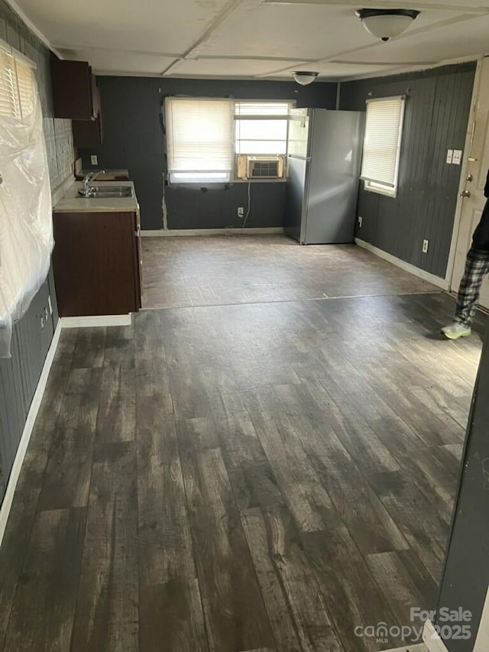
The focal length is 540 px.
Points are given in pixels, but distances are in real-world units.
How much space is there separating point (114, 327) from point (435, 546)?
291 centimetres

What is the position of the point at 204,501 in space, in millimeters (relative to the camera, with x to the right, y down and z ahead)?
(-169, 741, 2289)

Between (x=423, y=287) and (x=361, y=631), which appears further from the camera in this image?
(x=423, y=287)

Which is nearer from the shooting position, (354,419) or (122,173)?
(354,419)

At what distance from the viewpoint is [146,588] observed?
185 cm

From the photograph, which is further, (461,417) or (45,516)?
(461,417)

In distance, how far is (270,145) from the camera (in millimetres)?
7617

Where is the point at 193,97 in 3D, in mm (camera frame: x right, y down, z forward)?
(-670, -3012, 7152)

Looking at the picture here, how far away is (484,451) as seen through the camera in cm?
138

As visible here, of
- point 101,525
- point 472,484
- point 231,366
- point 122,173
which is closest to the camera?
point 472,484

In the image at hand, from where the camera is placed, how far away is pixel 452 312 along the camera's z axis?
15.5ft

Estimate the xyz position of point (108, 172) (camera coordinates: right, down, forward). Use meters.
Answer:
(-1.73, -1.94, 6.87)

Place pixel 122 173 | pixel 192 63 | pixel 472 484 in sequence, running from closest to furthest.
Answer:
pixel 472 484 < pixel 192 63 < pixel 122 173

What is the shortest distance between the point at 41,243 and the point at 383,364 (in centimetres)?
226

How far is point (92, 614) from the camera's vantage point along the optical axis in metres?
1.75

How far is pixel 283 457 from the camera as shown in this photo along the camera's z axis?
261cm

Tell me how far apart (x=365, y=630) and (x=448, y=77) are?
4.95 metres

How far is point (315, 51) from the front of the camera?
429 cm

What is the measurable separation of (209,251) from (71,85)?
9.08 feet

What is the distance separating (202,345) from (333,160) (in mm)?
4066

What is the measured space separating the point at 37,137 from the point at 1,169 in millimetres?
848

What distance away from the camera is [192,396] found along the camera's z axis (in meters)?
3.17

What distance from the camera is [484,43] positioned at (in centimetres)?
387
